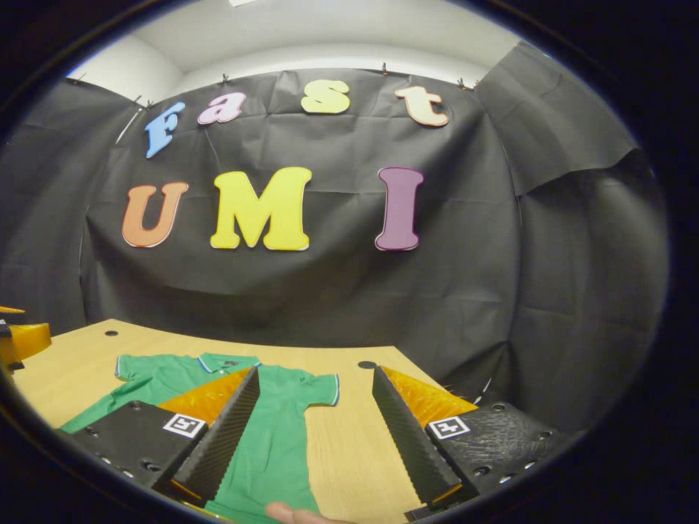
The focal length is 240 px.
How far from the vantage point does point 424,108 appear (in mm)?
745

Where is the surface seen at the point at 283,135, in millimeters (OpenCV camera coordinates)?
(-225, -540, 720)

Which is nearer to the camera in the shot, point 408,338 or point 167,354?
point 167,354

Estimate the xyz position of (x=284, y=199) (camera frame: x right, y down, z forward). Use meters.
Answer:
(-0.205, -0.229, 0.704)

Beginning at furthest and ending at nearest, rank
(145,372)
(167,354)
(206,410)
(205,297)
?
(205,297), (167,354), (145,372), (206,410)

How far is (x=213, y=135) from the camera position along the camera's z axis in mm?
693

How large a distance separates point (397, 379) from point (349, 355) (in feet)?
1.96

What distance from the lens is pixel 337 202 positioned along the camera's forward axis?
71.2 cm

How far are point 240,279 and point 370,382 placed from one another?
519 millimetres

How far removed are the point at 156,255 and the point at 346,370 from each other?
2.580 ft

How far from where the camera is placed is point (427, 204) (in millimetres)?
717

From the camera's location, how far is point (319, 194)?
71.0 cm

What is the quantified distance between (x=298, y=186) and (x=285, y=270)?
0.31 metres

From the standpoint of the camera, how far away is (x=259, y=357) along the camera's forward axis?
58.1 centimetres

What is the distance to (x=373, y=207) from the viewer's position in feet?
2.31

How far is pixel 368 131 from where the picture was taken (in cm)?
74.5

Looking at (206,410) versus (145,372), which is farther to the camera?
(145,372)

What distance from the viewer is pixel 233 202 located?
2.276ft

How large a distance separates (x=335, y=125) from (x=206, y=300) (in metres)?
0.86

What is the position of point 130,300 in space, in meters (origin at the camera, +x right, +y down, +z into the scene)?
(-0.854, 0.167, 0.599)

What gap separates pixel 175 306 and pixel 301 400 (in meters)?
0.60

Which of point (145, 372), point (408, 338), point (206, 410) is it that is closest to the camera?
point (206, 410)

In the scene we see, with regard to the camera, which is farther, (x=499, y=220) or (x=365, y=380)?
(x=499, y=220)
